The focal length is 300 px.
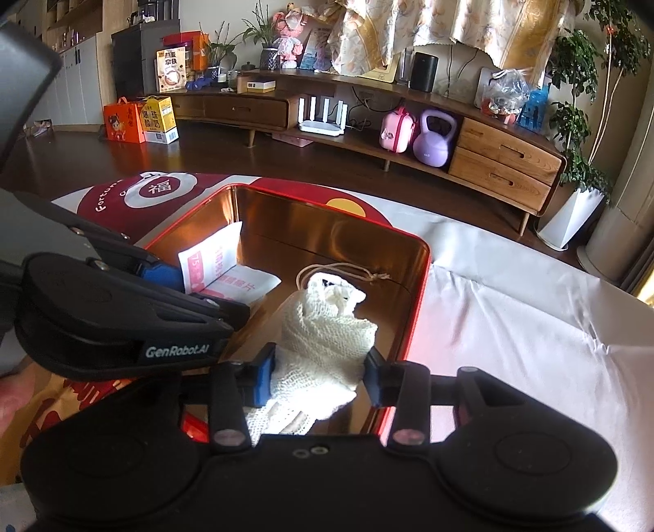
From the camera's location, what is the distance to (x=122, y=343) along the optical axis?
7.9cm

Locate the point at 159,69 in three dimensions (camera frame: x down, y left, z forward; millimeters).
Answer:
(-1336, 1029, 1400)

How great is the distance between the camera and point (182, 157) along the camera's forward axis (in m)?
1.51

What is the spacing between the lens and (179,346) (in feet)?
0.33

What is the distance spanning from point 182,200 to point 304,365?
29.7 centimetres

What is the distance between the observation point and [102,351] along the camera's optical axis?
7.1cm

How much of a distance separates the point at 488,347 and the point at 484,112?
1.35m

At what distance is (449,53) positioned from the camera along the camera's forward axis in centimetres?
110.3

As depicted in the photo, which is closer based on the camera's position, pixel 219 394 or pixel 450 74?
pixel 219 394

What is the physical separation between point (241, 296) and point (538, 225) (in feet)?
5.21

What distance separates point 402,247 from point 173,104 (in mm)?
1979

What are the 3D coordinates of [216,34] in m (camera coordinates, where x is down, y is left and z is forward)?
(-1.615, 0.690, 1.446)

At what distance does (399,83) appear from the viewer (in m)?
1.29

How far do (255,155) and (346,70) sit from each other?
0.67 metres

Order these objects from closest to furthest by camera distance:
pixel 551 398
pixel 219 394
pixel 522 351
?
pixel 219 394 < pixel 551 398 < pixel 522 351

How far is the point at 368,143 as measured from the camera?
1388 mm

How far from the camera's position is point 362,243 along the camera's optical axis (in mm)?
240

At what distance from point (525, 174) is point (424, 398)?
1.39m

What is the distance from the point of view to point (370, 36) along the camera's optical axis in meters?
1.12

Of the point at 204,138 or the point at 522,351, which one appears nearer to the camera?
the point at 522,351

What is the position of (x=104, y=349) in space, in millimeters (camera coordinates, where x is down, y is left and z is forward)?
(21, 64, 72)

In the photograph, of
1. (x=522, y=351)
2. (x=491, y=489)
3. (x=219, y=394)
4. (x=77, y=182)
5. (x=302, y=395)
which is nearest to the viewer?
(x=491, y=489)

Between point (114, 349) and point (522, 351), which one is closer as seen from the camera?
point (114, 349)
